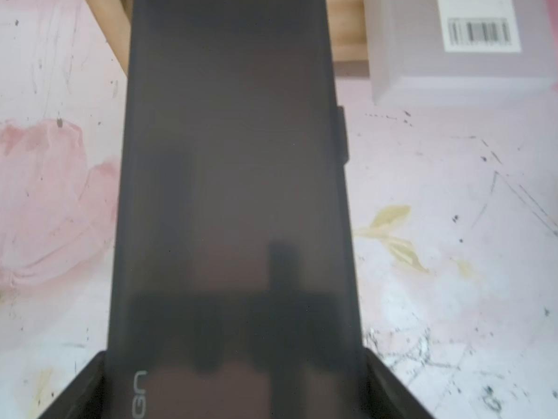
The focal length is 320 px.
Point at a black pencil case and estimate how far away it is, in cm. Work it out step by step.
Pixel: (236, 157)
Edge pixels: (120, 195), (346, 195)
Size in the image = 346 - 120 = 226 px
True size ≈ 6.6 cm
Distance = focal length * true size / size in the image = 320 * 6.6 / 226 = 9.3 cm
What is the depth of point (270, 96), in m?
0.10
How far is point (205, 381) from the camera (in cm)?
8.1
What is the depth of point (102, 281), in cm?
19.8
